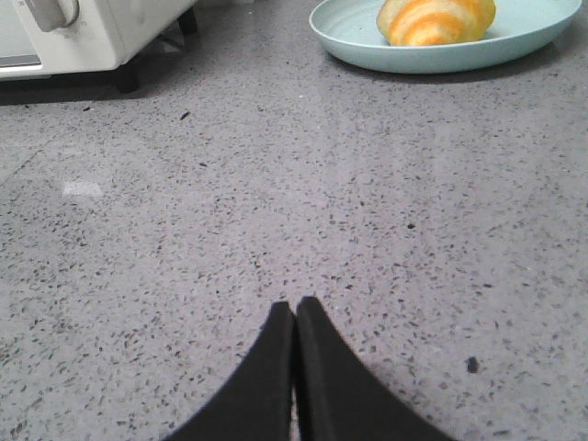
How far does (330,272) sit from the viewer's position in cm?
18.6

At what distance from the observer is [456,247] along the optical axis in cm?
18.8

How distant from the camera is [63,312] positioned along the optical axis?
187 millimetres

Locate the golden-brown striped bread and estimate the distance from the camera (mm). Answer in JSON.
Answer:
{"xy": [437, 20], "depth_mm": 303}

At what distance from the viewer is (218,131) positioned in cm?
29.8

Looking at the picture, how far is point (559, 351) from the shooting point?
146mm

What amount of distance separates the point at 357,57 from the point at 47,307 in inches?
9.67

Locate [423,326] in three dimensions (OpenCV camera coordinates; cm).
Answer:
(4.4, 4.1, 16.0)

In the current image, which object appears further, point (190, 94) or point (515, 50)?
point (190, 94)

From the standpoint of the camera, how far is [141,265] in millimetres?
203

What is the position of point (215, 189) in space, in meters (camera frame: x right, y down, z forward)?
(-0.045, -0.012, 0.245)

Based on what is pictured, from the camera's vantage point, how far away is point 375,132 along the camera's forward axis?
0.885ft

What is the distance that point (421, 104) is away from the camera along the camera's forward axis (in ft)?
0.950

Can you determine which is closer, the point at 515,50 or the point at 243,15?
the point at 515,50

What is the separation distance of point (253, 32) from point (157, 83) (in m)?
0.132

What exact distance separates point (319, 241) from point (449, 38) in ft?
0.613

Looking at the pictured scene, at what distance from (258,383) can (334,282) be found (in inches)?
4.22

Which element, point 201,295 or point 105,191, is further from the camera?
point 105,191
